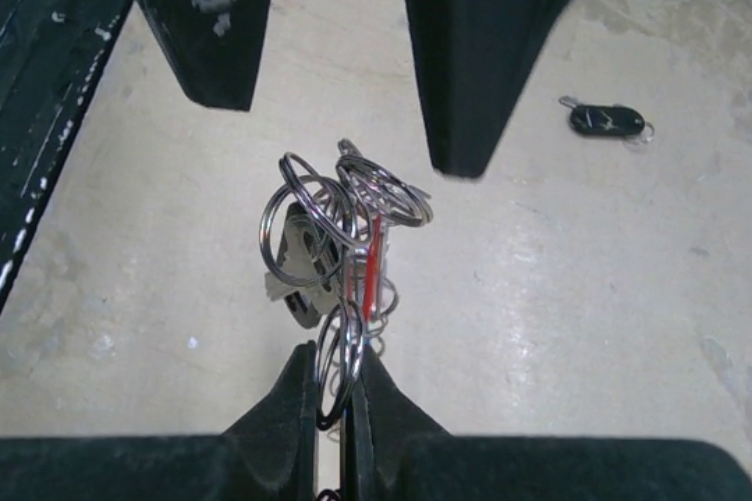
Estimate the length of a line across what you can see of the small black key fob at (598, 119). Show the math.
Real size ≈ 5.1 cm
Endpoints: (570, 115), (647, 127)
Size in the image = √((647 − 570)² + (127 − 115)²) = 78 px
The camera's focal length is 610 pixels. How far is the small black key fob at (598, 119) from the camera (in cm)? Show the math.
Depth = focal length × real size ÷ size in the image = 610 × 5.1 ÷ 78 = 39.9 cm
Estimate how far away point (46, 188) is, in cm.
33.0
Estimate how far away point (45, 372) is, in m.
0.289
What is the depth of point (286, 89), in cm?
37.7
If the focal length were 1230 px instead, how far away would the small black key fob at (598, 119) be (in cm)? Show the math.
Depth = focal length × real size ÷ size in the image = 1230 × 5.1 ÷ 78 = 80.4 cm
